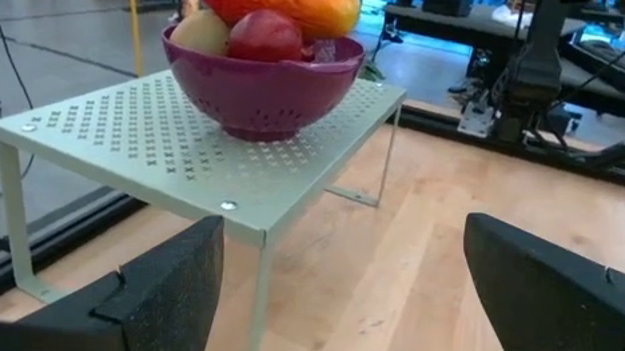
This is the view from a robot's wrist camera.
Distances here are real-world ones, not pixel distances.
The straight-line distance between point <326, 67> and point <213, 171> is 10 cm.
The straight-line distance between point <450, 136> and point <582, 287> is 74 cm.
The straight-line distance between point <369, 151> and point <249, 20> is 46 cm.
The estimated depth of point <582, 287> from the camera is 7 cm.
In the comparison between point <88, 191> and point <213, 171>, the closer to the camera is point <213, 171>.
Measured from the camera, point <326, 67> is 26 cm away.
